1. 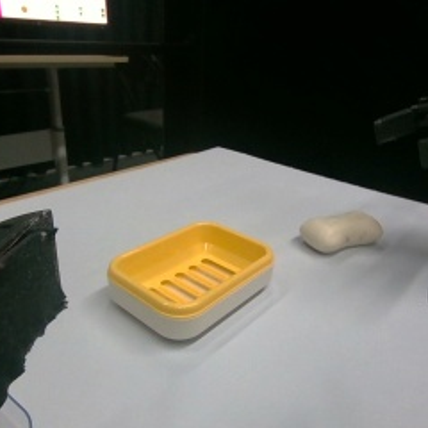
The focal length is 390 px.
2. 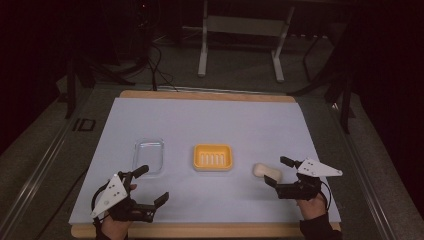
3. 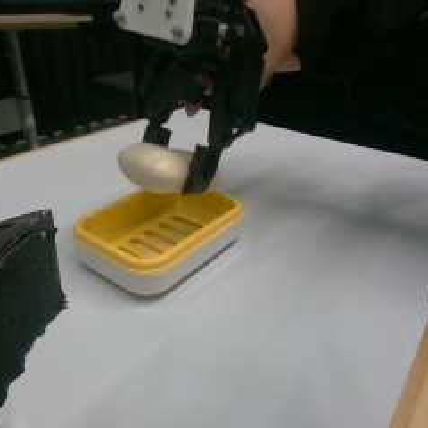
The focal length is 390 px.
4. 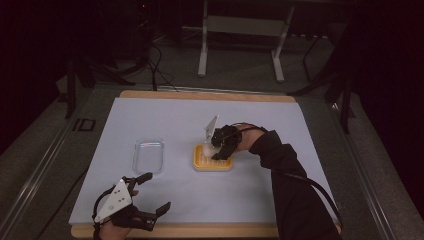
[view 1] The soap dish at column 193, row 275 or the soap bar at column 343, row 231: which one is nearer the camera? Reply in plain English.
I'd say the soap dish.
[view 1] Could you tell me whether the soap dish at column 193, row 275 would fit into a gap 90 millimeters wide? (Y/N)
N
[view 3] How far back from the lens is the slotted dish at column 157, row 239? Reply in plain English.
About 330 millimeters from the camera.
